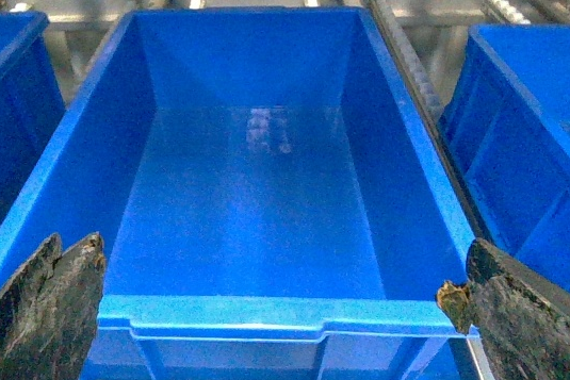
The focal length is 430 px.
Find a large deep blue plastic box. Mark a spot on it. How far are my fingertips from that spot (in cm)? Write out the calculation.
Where the fingertips would meet: at (282, 249), depth ≈ 10.0 cm
Large deep blue plastic box: at (245, 153), depth ≈ 65.4 cm
Ahead = object depth - fingertip depth = 65.4 - 10.0 = 55.4 cm
Right of the fingertips ≈ -1.4 cm
Down from the fingertips ≈ -2.3 cm
Distance = √(ahead² + right² + down²) = √(55.4² + (-1.4)² + (-2.3)²) = 55.5 cm
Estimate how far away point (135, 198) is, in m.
0.583
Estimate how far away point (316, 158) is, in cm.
64.3
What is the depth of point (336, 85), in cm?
71.3
